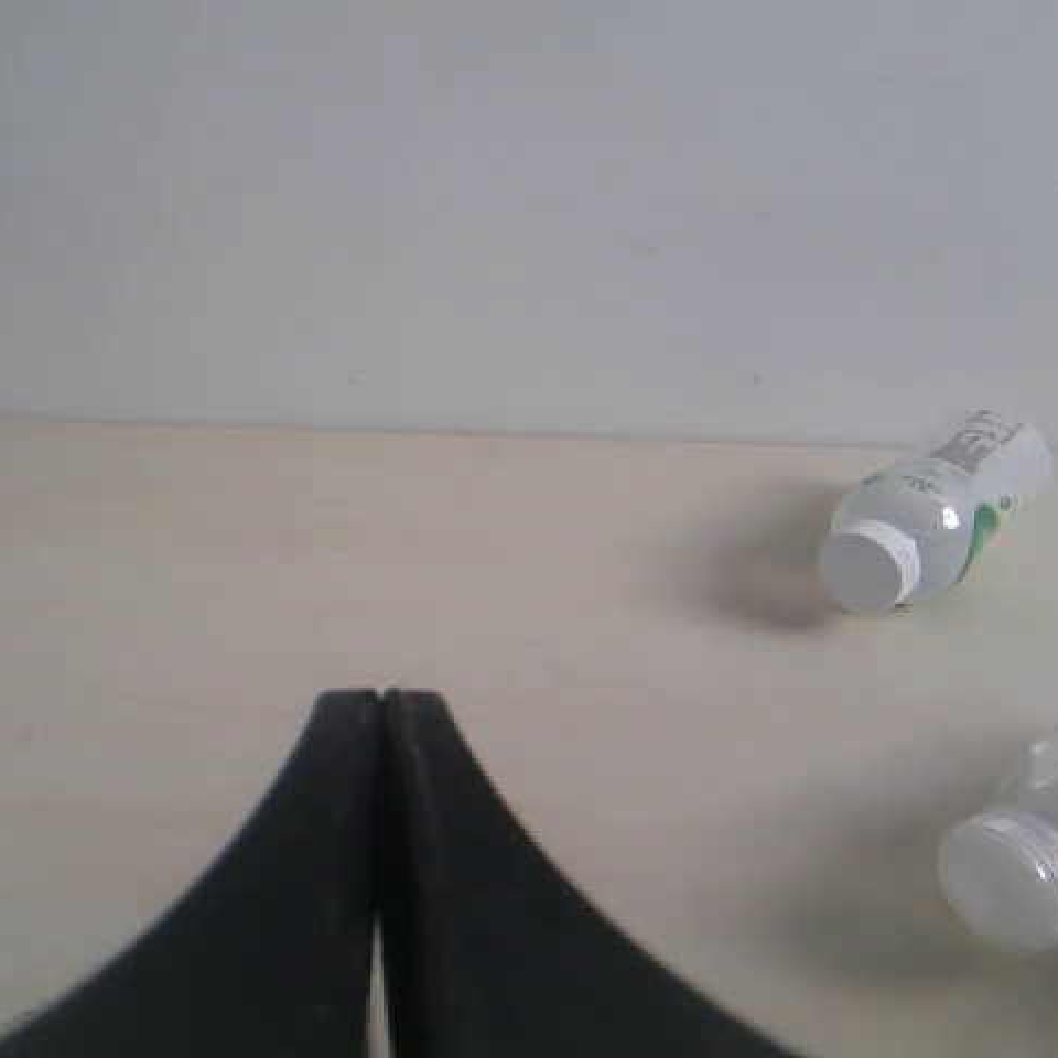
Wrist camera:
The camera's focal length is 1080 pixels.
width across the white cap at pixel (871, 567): 4.4 centimeters
